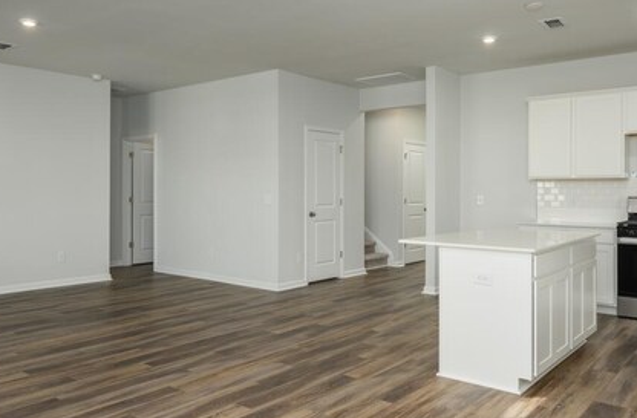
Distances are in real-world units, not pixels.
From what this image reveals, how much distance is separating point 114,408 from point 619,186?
5320 mm

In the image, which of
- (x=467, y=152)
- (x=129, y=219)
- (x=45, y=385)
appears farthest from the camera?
(x=129, y=219)

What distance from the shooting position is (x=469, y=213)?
7132 mm

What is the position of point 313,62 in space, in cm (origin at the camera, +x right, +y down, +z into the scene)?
(-6, -169, 639)

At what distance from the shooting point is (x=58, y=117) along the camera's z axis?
7146 mm

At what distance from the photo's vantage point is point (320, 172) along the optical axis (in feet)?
24.8

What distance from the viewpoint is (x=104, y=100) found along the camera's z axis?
7.60m

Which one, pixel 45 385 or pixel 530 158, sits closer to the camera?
pixel 45 385

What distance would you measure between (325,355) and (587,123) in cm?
377

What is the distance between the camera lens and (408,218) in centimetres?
933

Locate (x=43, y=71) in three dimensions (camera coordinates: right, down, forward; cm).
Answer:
(-344, -173, 697)

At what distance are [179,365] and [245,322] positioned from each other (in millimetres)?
1312

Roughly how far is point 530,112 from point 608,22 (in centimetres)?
152

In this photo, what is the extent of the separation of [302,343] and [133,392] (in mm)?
1471

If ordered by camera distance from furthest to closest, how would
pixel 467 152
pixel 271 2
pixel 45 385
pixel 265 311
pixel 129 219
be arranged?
pixel 129 219 → pixel 467 152 → pixel 265 311 → pixel 271 2 → pixel 45 385

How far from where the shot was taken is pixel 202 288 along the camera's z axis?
708 centimetres

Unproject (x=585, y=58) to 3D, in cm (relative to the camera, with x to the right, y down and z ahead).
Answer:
(296, -167, 615)

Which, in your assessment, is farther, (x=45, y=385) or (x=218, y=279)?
(x=218, y=279)

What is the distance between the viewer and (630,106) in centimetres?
558

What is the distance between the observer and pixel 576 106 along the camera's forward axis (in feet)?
19.4

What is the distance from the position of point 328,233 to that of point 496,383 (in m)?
4.28

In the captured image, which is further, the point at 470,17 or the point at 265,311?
the point at 265,311

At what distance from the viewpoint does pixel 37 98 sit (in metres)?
6.93
